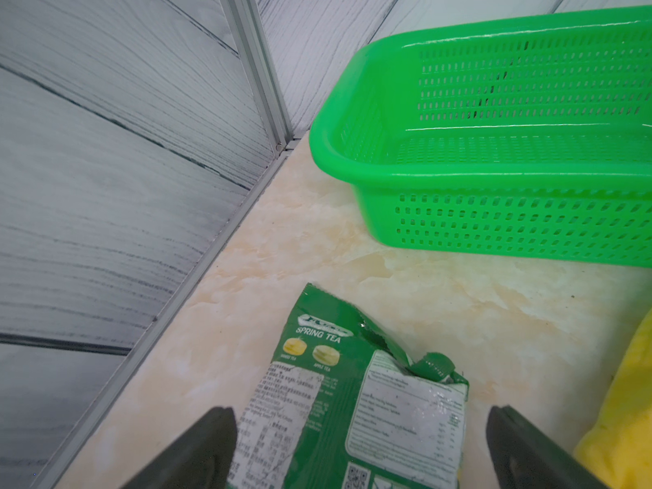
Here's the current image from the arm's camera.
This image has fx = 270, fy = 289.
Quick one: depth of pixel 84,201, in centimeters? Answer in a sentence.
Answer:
From where the picture was taken, pixel 84,201 is about 25.2 cm away.
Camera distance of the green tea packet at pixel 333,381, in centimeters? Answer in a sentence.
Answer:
The estimated depth of the green tea packet at pixel 333,381 from the camera is 15.3 cm.
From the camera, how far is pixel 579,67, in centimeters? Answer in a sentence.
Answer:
The z-distance from the camera to pixel 579,67 is 25.2 cm.
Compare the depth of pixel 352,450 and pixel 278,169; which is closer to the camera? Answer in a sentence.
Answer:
In the depth comparison of pixel 352,450 and pixel 278,169, the closer one is pixel 352,450.
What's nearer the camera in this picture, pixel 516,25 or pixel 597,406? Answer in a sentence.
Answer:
Looking at pixel 516,25 and pixel 597,406, the camera sits closer to pixel 597,406.
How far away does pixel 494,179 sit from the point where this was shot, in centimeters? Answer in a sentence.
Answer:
In this image, the depth of pixel 494,179 is roughly 13.8 cm.
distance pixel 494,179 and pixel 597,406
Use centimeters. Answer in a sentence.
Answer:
The direct distance between pixel 494,179 and pixel 597,406 works out to 13.1 cm.
